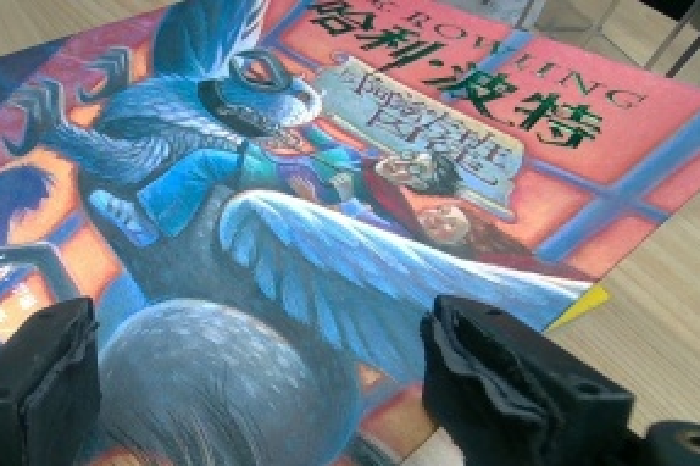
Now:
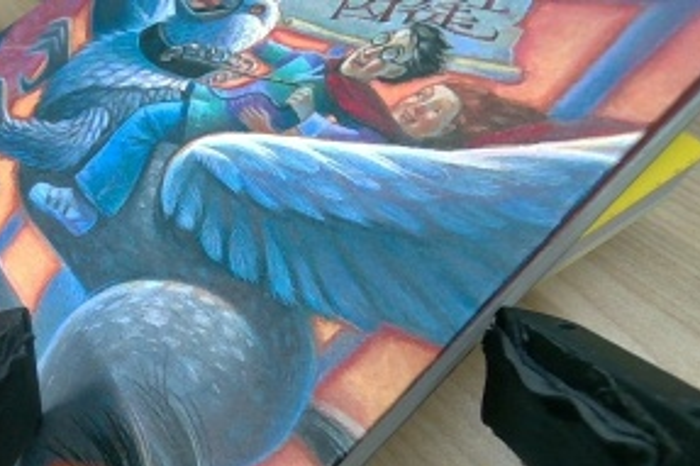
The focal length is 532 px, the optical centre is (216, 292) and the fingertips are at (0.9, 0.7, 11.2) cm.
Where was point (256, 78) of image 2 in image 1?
[303, 154]
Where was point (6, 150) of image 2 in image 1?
[64, 151]
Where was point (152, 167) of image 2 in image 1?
[210, 203]
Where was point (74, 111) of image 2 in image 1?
[135, 134]
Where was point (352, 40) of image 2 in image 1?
[384, 148]
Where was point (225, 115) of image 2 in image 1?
[276, 177]
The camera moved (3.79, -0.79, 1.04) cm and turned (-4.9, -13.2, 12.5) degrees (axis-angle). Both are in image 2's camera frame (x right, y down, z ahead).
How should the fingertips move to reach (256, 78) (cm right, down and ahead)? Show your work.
Same point in image 1: (303, 154)
Lens distortion: small
With the camera's turn undone = (303, 154) rotated by (4.9, 13.2, -12.5) degrees = (398, 63)
Shift in x = 398 - 256 = 142 px
Pixels from centre = 398 - 216 = 182 px
Depth = (focal length * move right - pixels from centre * move ahead) / shift = (532 * 3.79 - 182 * 1.04) / 142 = (2016.28 - 189.28) / 142 = 1827 / 142 = 12.9 cm
Right of the camera = (x - centre x) * depth / focal length = (256 - 216) * 12.9 / 532 = 1.0 cm
Down from the camera = (y - centre y) * depth / focal length = (78 - 292) * 12.9 / 532 = -5.2 cm
From the fingertips = (right, down, depth) - fingertips = (1.0, -5.2, 12.9) - (0.9, 0.7, 11.2) = (0.1, -5.9, 1.7) cm
If I closed now, would that point be between the fingertips? no
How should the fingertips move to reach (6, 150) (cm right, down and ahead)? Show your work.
Same point in image 1: (64, 151)
Lens distortion: small
With the camera's turn undone = (64, 151) rotated by (4.9, 13.2, -12.5) degrees = (157, 131)
Shift in x = 157 - 6 = 151 px
Pixels from centre = 157 - 216 = -59 px
Depth = (focal length * move right - pixels from centre * move ahead) / shift = (532 * 3.79 - (-59) * 1.04) / 151 = (2016.28 - (-61.36)) / 151 = 2077.64 / 151 = 13.8 cm
Right of the camera = (x - centre x) * depth / focal length = (6 - 216) * 13.8 / 532 = -5.4 cm
Down from the camera = (y - centre y) * depth / focal length = (150 - 292) * 13.8 / 532 = -3.7 cm
From the fingertips = (right, down, depth) - fingertips = (-5.4, -3.7, 13.8) - (0.9, 0.7, 11.2) = (-6.3, -4.4, 2.6) cm
If I closed now, would that point be between the fingertips? no
